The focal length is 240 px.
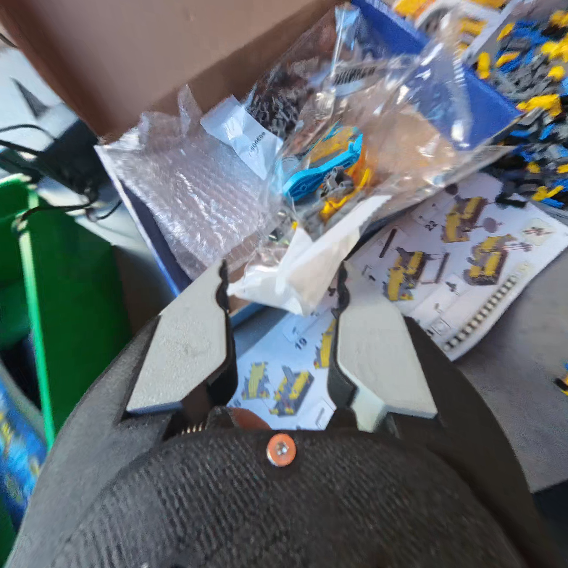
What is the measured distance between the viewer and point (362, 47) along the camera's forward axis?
0.24 metres

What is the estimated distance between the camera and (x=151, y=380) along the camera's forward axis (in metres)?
0.07

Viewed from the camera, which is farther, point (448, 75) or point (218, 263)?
point (448, 75)

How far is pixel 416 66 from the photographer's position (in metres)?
0.22

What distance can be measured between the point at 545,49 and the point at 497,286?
29.5 centimetres

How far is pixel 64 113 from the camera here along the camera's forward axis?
252 mm

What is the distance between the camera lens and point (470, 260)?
0.23m

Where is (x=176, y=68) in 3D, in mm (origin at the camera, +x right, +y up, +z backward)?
(-114, 229, -253)

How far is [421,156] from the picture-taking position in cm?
22.3

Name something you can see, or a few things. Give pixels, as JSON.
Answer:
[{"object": "clear parts bag", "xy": [352, 148]}]

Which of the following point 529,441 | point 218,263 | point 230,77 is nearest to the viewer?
point 218,263

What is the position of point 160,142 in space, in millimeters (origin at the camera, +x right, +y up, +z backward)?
(-130, 149, -250)

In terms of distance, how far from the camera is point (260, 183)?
25.9cm

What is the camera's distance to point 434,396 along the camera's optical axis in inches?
2.51

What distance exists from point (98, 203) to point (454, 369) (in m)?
0.38

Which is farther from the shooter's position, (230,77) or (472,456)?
(230,77)

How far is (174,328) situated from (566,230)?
0.34 meters

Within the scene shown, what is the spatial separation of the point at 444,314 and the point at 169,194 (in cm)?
27.8
